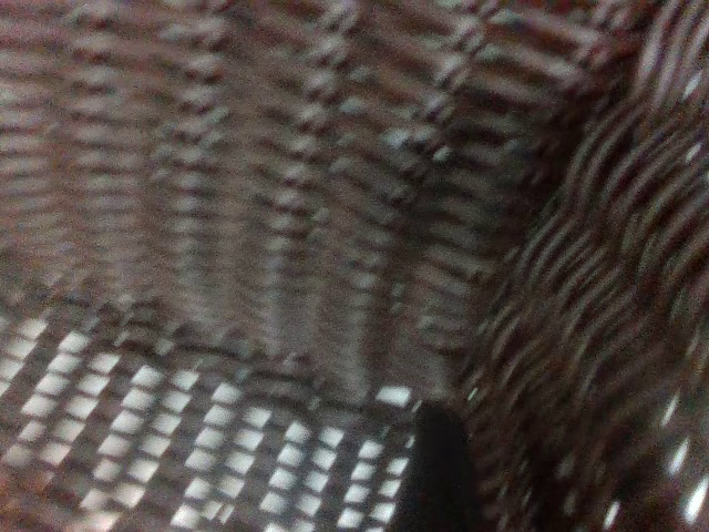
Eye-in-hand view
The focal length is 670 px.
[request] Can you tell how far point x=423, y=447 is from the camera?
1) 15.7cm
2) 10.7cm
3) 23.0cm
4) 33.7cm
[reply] 2) 10.7cm
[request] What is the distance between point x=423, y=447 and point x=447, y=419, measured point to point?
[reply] 1.1cm
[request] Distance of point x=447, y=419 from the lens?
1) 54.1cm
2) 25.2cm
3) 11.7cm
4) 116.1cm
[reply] 3) 11.7cm
